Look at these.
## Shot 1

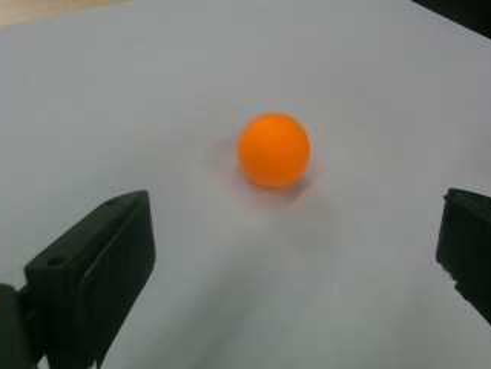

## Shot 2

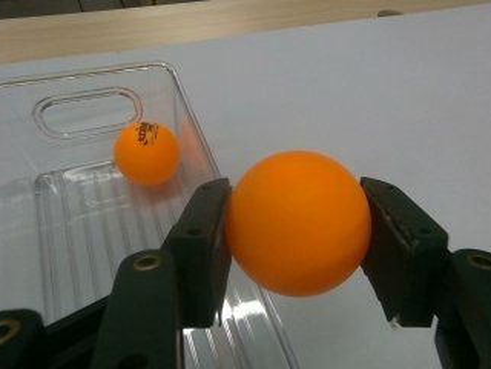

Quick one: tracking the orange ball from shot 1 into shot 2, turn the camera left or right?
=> left
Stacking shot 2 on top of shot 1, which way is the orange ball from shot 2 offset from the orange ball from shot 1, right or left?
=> left
